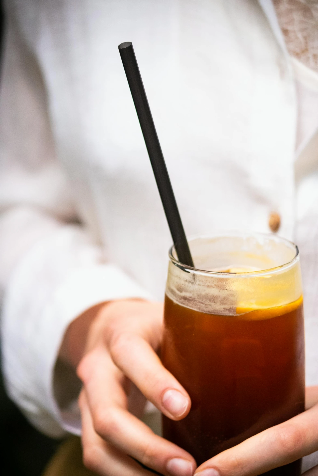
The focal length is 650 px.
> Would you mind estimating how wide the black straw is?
~6 mm.
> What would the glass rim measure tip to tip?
~65 mm.
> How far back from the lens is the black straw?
~337 mm.
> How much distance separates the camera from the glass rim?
~317 mm.
